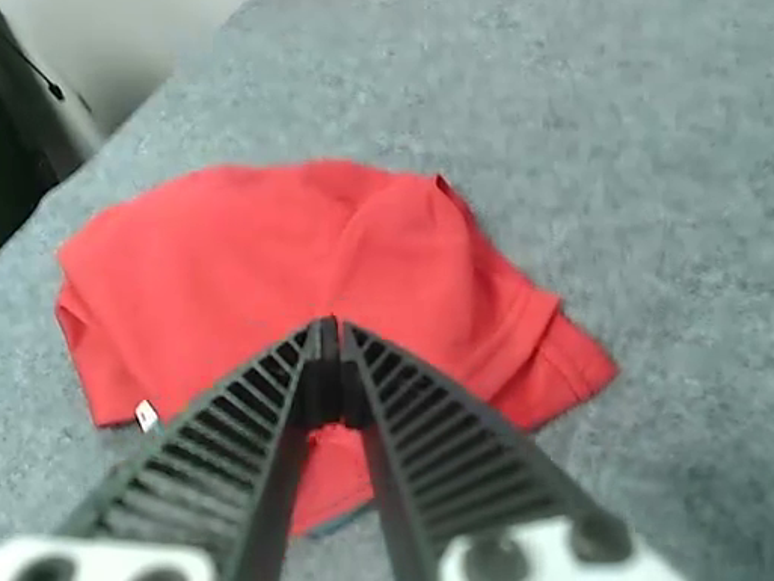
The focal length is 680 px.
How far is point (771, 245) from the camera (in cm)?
27.2
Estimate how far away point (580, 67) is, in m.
0.384
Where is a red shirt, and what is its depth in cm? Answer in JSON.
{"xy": [248, 266], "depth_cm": 28.6}
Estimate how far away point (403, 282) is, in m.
0.268
